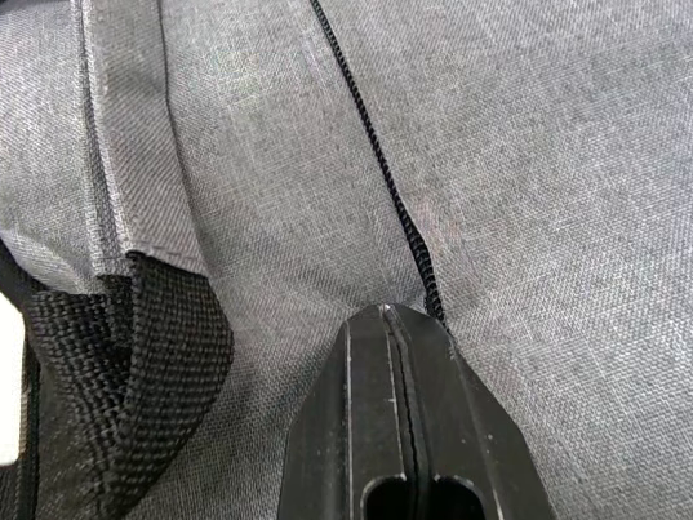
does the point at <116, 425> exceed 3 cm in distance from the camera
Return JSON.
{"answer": true}
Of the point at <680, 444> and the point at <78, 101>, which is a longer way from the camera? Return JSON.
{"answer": "point at <78, 101>"}
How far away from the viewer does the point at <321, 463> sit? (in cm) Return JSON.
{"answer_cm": 6.0}
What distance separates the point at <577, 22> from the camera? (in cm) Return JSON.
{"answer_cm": 10.8}
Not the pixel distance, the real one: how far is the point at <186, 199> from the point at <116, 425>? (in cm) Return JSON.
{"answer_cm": 4.7}
